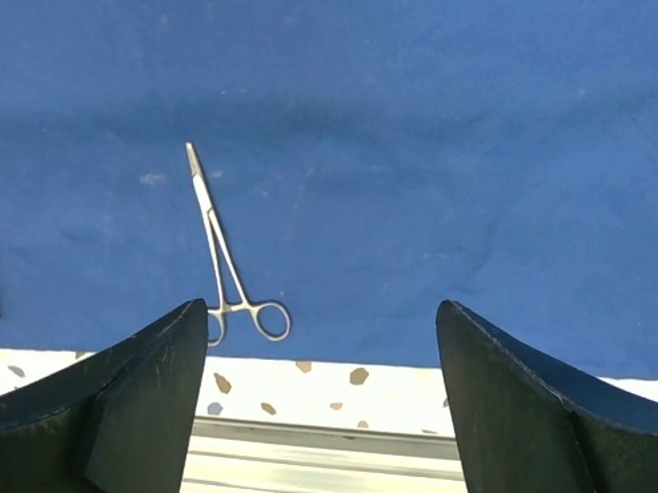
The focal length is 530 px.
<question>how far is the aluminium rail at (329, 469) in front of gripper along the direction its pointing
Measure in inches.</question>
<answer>1.8 in.</answer>
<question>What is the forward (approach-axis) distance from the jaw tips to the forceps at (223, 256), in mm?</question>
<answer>135 mm.</answer>
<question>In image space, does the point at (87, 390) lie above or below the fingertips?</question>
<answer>Below.</answer>
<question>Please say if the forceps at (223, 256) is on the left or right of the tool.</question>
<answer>Left.</answer>
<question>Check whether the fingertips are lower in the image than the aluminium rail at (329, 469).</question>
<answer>No.</answer>
